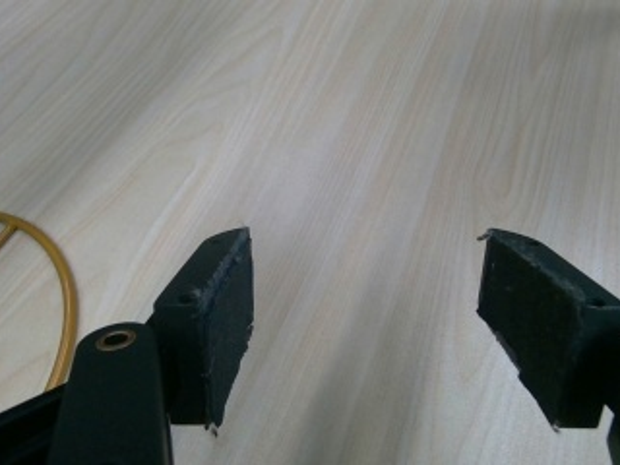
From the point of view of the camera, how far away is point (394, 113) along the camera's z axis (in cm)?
24.7

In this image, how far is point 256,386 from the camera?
0.174 metres

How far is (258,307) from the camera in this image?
0.628ft

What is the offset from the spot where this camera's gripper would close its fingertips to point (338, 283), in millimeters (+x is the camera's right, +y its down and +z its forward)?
(-2, 16, 82)

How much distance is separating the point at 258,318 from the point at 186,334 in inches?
4.61

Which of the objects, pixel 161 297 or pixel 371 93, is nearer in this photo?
pixel 161 297

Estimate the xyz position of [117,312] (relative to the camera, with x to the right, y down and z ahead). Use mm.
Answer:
(-87, 36, 194)

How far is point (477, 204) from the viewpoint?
0.211m

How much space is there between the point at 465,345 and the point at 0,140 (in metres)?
0.279

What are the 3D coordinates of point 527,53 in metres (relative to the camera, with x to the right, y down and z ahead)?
(0.143, -0.118, 0.267)

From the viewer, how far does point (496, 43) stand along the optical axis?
0.274 m

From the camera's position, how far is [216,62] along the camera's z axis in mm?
279

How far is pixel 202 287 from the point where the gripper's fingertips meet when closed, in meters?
0.050

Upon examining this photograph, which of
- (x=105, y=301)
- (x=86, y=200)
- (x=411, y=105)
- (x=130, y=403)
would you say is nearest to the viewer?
(x=130, y=403)

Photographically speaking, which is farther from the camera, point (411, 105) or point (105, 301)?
point (411, 105)

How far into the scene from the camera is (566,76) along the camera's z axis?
254 mm

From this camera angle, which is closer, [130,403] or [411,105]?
[130,403]

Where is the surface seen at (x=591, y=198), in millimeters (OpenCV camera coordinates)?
(145, -18, 209)

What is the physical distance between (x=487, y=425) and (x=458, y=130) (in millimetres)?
155

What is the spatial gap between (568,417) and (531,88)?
0.234 metres

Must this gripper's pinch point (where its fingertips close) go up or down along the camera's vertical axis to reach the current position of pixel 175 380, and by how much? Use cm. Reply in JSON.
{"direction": "down", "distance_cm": 1.9}

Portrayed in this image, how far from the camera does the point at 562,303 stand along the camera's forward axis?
0.234ft

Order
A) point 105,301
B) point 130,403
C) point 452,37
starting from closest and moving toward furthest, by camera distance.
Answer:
point 130,403, point 105,301, point 452,37

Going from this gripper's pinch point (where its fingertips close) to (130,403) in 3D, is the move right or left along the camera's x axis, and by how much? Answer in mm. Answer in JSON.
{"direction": "left", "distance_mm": 39}

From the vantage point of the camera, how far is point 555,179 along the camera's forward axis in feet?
0.708

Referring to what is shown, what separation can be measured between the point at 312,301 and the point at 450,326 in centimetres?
6.2

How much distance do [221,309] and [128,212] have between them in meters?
0.163
